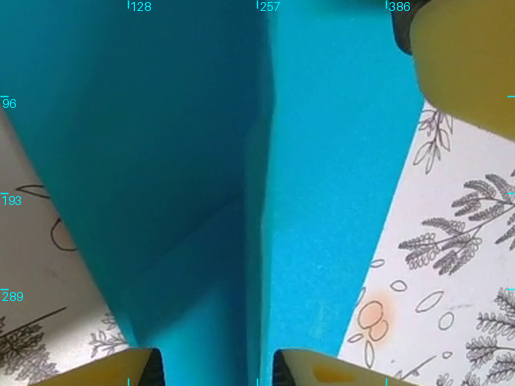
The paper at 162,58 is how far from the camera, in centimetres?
11
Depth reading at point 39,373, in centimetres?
11
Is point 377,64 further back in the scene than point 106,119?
Yes.
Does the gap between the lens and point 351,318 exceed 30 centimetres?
No.
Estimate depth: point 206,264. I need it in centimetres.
12
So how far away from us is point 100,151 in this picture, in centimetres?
10
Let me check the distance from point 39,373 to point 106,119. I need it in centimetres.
5
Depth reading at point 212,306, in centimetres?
12
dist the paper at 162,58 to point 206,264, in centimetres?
5
